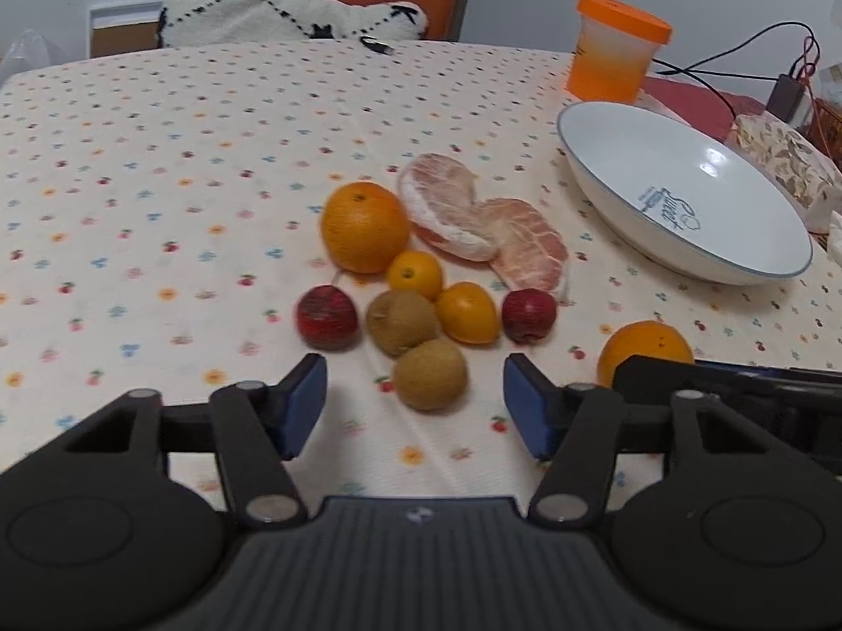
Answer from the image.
Query: Robot gripper fingers open to 1.7 cm: is the small brown round fruit at <428, 377> narrow enough to fit between them?
Result: No
Query: Taking the white plate at <690, 203> as the reference point, is the small brown round fruit at <428, 377> to the right or to the left in the picture?
Result: Left
Query: The orange-lidded cup is staying where it is; to get the small brown round fruit at <428, 377> there, must it go farther from the camera or closer to it?
Result: Farther
Query: hey, quick one: if someone slid the small brown round fruit at <428, 377> over to the white plate at <690, 203>, would it be getting closer to the camera or farther from it?
Result: Farther
Query: Imagine someone sliding the orange-lidded cup over to the small brown round fruit at <428, 377>. Right or left, in the image?
Result: Left
Query: In the camera image, is the small brown round fruit at <428, 377> up or down from the white plate at <690, 203>?
Result: Down
Query: Vertically in the image, from the white plate at <690, 203> to the orange-lidded cup: up or down?
Result: Up
